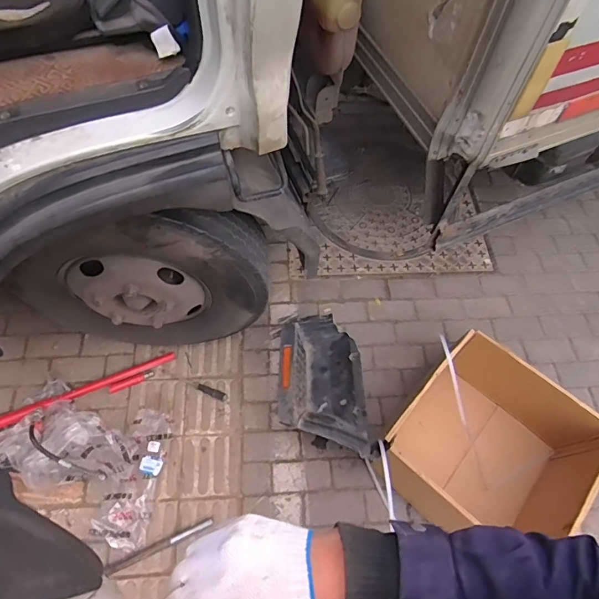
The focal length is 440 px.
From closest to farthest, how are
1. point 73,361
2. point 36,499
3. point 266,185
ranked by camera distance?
point 266,185
point 36,499
point 73,361

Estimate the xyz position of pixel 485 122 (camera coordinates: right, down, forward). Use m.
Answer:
(0.353, -0.337, 0.829)

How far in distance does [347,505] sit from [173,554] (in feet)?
1.811

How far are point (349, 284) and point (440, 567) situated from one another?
1442 mm

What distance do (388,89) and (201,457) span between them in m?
1.230

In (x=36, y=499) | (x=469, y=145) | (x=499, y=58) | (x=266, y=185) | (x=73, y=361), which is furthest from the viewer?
(x=73, y=361)

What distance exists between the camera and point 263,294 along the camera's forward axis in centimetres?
130.0

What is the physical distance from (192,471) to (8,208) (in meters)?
0.980

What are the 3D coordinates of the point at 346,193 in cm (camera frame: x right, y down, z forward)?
(21.3, -48.2, 198.7)

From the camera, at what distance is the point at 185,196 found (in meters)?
0.872

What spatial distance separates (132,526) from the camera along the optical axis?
133.0 centimetres

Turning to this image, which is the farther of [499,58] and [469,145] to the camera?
[469,145]

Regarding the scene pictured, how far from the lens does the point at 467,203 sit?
1.978 m

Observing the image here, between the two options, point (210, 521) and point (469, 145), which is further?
point (210, 521)

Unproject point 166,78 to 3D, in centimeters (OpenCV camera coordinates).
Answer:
(-24.4, -40.6, 80.2)

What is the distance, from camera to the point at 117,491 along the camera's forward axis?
1390mm

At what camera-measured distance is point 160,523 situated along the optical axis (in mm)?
1341

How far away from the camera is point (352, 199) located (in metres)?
1.981

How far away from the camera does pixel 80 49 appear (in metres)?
0.836

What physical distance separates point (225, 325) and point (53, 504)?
75.5 centimetres

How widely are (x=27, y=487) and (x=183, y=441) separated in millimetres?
462

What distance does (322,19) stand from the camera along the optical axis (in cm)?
87.8

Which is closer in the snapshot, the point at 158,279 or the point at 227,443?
the point at 158,279
